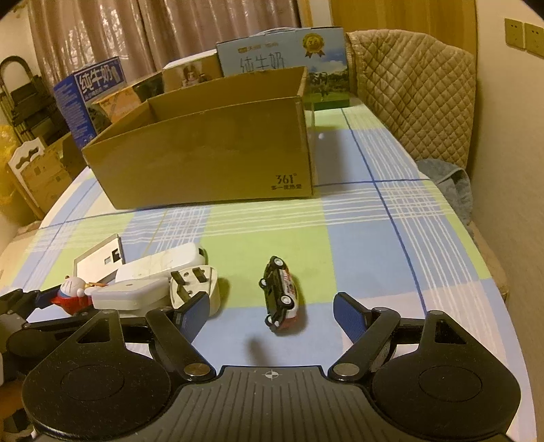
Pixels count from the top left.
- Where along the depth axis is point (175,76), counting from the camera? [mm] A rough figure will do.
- 455 millimeters
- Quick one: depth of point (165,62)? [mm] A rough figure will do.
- 1137 millimeters
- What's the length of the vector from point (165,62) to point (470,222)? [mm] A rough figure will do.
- 1667 millimeters
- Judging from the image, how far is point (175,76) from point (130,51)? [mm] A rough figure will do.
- 1235 millimeters
